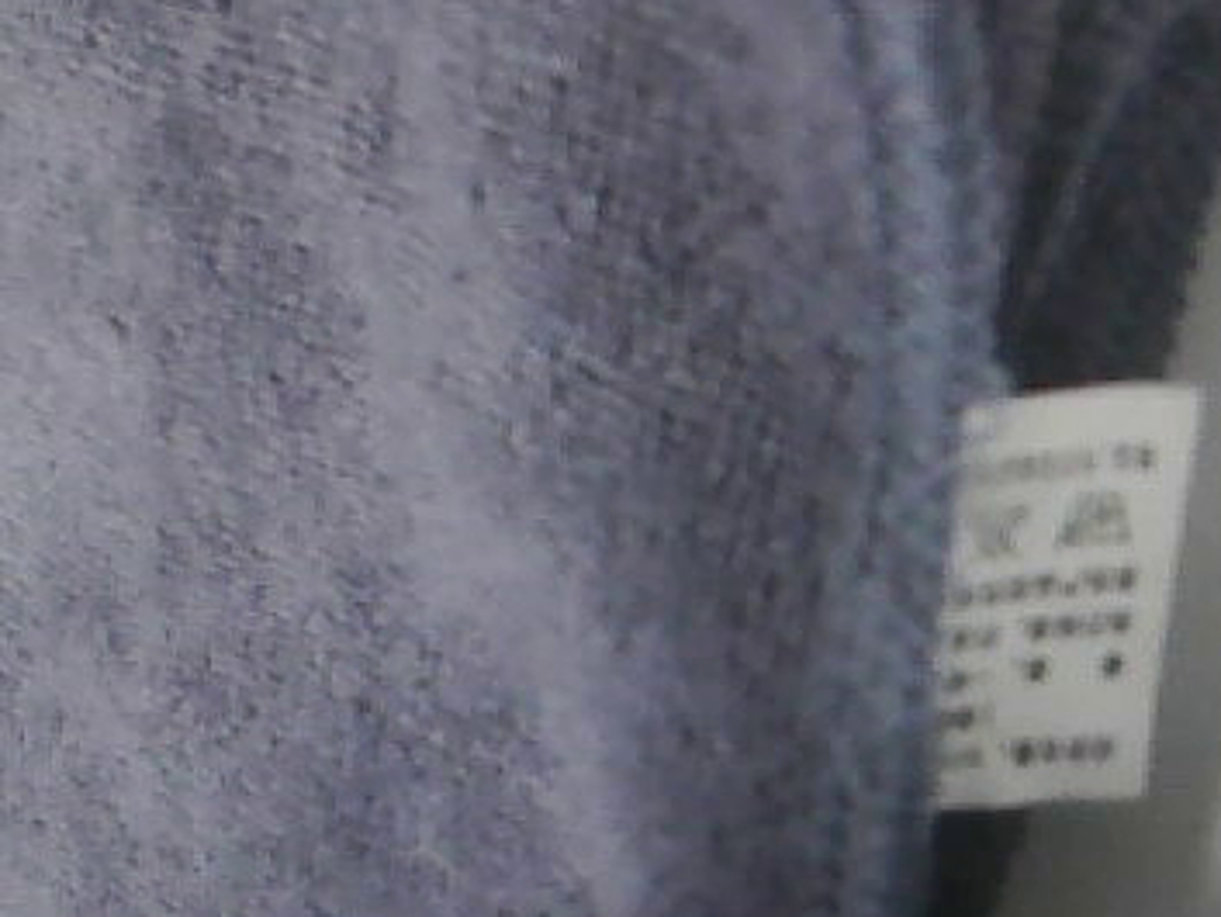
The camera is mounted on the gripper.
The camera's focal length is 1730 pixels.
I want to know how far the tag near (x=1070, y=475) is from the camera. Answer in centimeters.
Its depth is about 9.0 centimeters.
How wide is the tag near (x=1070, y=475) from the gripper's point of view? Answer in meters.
Maybe 0.012 meters.
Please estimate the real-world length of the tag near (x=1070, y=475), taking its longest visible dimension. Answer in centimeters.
That's around 2.3 centimeters.
